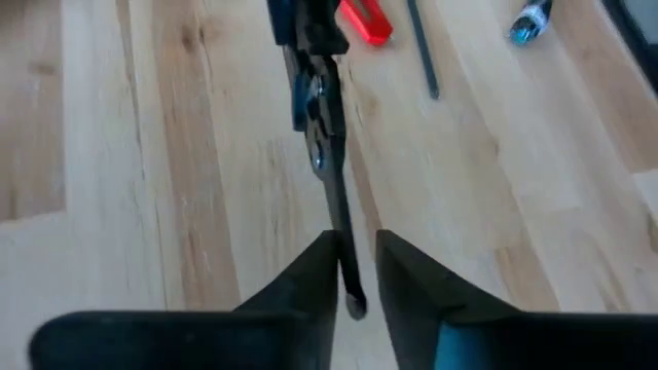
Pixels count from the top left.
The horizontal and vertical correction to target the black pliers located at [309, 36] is 1.6 centimetres to the left and 6.4 centimetres up.
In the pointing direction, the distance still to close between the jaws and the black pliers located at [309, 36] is 1.2 centimetres.
